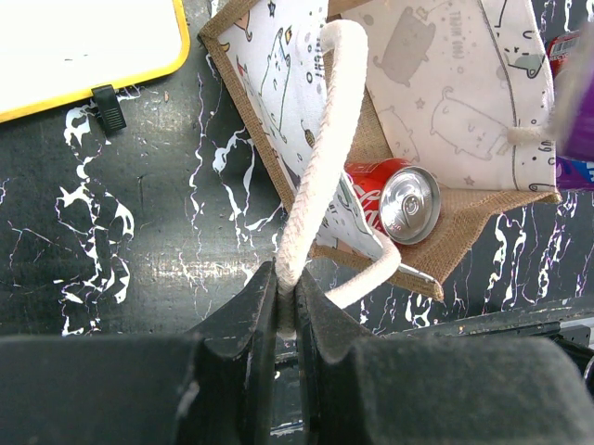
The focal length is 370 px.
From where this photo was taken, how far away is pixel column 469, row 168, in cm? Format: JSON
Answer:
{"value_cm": 29.2}
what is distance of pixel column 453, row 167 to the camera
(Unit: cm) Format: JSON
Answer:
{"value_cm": 30.5}
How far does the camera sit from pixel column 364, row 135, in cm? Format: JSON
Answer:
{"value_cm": 35.9}
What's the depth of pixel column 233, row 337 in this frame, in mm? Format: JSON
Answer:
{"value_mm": 74}
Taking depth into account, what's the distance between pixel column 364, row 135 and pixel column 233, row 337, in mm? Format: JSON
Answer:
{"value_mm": 317}
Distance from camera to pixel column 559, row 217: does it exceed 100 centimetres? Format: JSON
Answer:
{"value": false}
